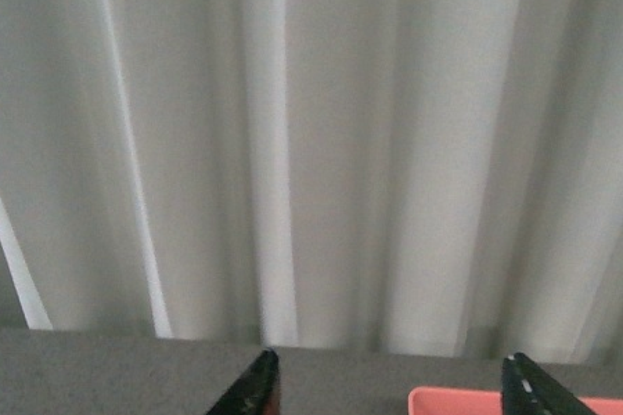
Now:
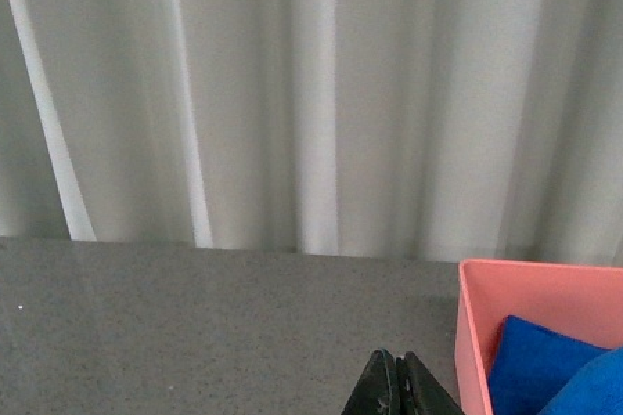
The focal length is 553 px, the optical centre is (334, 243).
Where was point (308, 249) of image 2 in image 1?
[268, 339]
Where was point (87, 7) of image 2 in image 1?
[35, 113]
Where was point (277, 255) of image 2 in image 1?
[237, 346]
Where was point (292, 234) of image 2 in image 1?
[255, 318]
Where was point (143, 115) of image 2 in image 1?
[98, 209]
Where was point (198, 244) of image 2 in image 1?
[158, 332]
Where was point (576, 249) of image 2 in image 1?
[536, 341]
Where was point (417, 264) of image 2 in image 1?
[377, 358]
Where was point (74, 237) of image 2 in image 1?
[30, 324]
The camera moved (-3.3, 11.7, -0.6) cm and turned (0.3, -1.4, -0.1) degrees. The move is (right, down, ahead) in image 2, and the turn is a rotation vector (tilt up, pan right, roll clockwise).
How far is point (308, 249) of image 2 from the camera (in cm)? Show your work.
Match in image 1: (268, 339)
Lens distortion: small
With the camera's turn undone = (268, 339) rotated by (-0.3, 1.4, 0.1) degrees = (281, 342)
Shift in y = 342 - 249 = 93 px
Pixels from centre = 342 - 243 = 99 px
Depth = (focal length * move down - pixels from centre * move ahead) / shift = (553 * 11.7 - 99 * (-0.6)) / 93 = (6470.1 - (-59.4)) / 93 = 6529.5 / 93 = 70.2 cm
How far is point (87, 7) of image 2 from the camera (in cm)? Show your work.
Match in image 1: (35, 113)
Lens distortion: small
With the camera's turn undone = (35, 113) rotated by (-0.3, 1.4, 0.1) degrees = (53, 117)
Shift in y = 117 - 7 = 110 px
Pixels from centre = 117 - 243 = -126 px
Depth = (focal length * move down - pixels from centre * move ahead) / shift = (553 * 11.7 - (-126) * (-0.6)) / 110 = (6470.1 - 75.6) / 110 = 6394.5 / 110 = 58.1 cm
